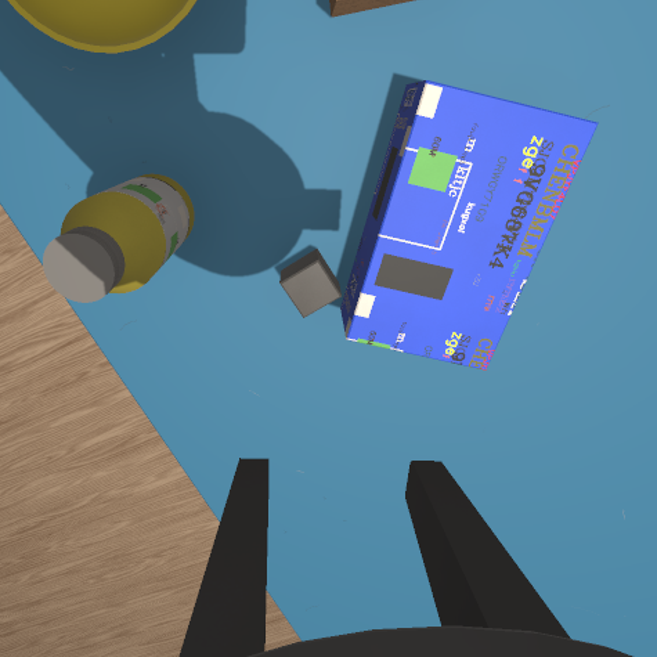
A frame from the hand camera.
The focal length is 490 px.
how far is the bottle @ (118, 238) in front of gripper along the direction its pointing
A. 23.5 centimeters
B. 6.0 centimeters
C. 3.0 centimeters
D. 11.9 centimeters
D. 11.9 centimeters
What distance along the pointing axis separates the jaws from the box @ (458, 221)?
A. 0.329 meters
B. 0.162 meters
B. 0.162 meters
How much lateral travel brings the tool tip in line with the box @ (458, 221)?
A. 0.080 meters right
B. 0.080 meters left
A. 0.080 meters right
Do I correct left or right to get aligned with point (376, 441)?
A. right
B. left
A. right
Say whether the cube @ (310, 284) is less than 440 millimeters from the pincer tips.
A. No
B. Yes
B. Yes
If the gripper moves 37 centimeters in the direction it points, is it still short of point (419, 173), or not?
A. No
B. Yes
A. No
